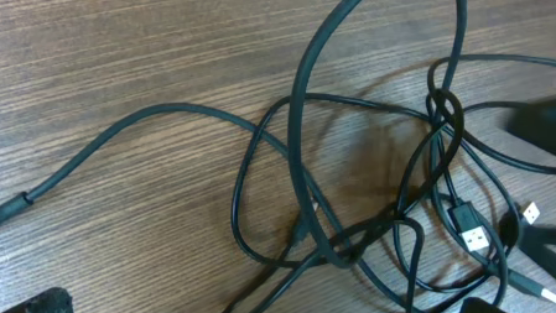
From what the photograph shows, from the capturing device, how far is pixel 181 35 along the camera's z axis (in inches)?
7.89

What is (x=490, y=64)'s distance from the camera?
0.906 feet

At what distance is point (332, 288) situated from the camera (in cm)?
22.1

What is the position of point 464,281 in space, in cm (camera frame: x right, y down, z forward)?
(12.0, 8.0, 25.6)

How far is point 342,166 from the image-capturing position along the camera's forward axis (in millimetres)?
229

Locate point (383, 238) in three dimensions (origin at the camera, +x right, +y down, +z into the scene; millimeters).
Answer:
(62, 48, 235)

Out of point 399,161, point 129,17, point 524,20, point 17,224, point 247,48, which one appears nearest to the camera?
point 17,224

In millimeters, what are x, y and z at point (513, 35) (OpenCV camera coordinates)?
(165, -85, 286)

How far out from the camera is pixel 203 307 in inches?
7.68

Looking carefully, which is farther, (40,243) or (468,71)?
(468,71)

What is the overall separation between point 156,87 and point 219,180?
5.5 cm

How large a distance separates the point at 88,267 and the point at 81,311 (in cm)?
1.9

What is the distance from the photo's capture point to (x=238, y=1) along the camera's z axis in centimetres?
21.3

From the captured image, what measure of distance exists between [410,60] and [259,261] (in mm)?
153

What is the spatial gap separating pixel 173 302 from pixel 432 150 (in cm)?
17.4

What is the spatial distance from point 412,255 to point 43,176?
0.666ft

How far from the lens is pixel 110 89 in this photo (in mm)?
187

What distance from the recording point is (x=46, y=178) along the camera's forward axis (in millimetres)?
174

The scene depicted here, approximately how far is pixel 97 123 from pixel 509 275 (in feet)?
0.884

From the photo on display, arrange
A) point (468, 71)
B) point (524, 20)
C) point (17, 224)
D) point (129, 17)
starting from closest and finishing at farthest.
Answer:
point (17, 224), point (129, 17), point (468, 71), point (524, 20)

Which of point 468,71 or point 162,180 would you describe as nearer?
point 162,180

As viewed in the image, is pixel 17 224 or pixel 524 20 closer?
pixel 17 224

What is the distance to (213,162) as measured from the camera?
0.202m
